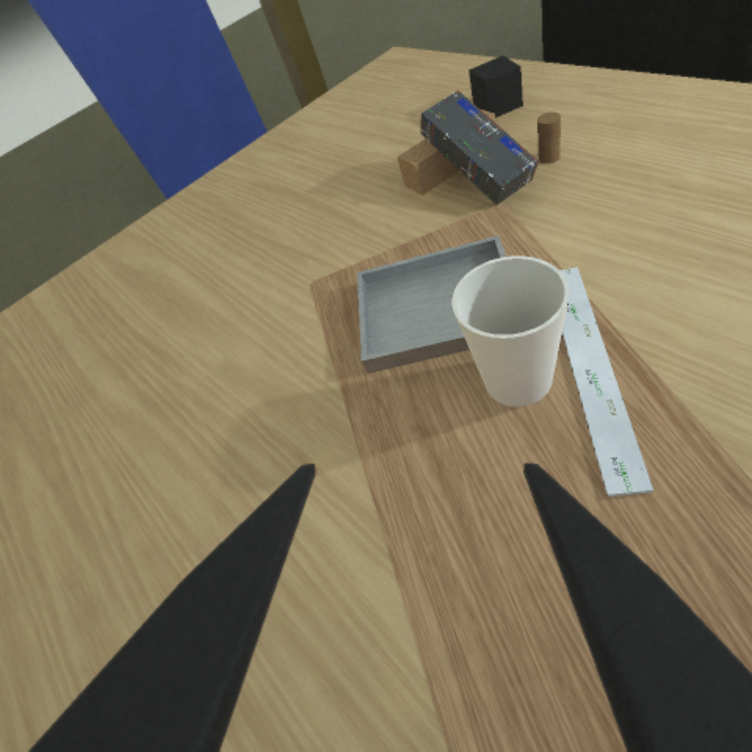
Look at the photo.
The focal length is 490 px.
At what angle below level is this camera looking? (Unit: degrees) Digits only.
49
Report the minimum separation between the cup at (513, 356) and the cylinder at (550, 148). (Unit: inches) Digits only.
12
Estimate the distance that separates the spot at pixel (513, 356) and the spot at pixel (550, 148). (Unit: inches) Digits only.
15
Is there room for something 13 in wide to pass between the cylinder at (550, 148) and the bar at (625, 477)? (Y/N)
N.
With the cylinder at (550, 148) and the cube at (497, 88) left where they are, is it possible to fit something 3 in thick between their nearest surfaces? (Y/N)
Y.
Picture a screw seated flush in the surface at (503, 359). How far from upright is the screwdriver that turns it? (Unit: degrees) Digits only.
83
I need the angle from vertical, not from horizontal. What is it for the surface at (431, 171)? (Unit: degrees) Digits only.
0
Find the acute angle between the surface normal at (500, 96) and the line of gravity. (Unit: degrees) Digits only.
90
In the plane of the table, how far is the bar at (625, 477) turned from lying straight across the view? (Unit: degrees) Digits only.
88
